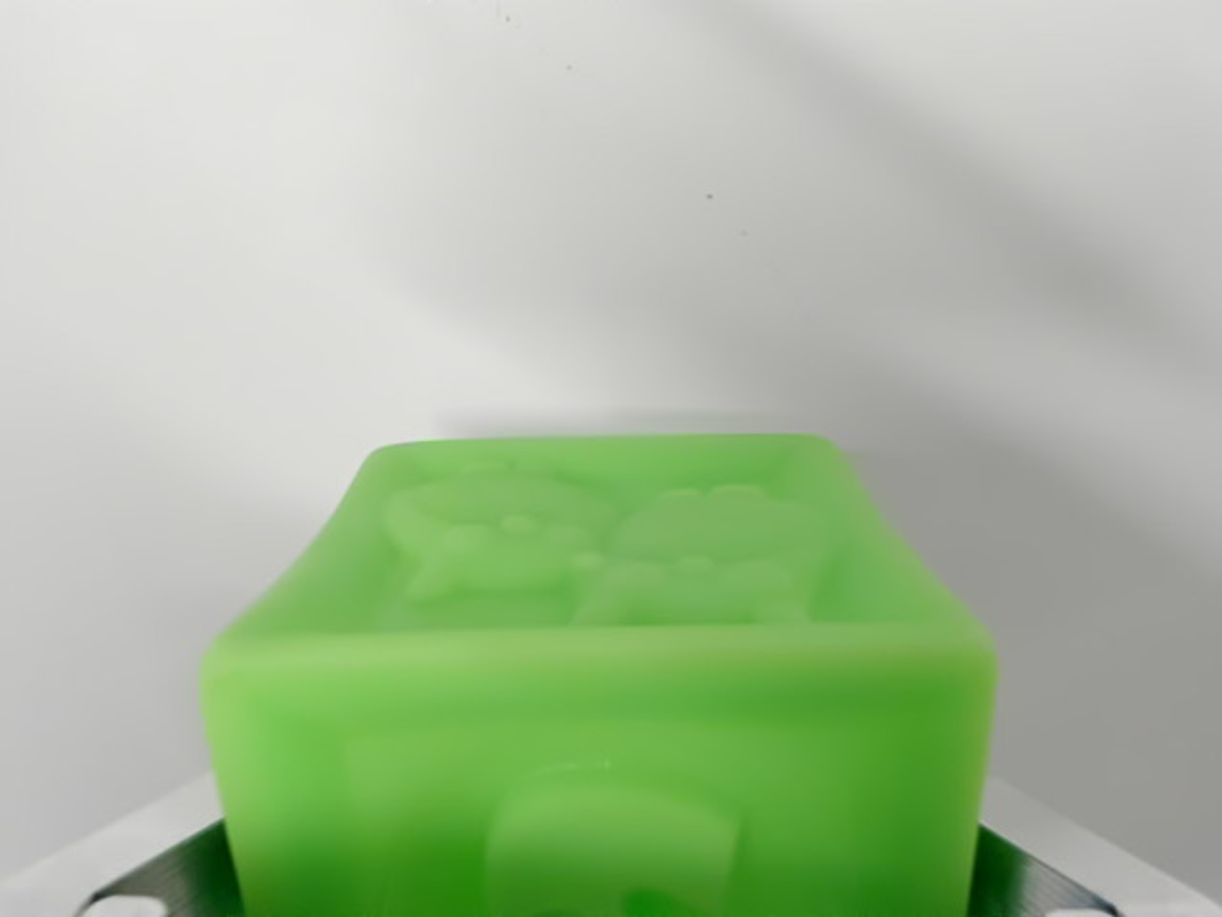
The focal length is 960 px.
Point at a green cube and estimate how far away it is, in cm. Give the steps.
Position in the image: (617, 677)
Endpoints: (203, 676), (993, 676)
Apparent size = 993 − 203 = 790 px
Actual size ≈ 5.8 cm
Distance from the camera = focal length × actual size / apparent size = 960 × 5.8 / 790 = 7.0 cm
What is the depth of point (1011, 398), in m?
0.132
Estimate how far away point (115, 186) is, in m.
0.123
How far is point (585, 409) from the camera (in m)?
0.132
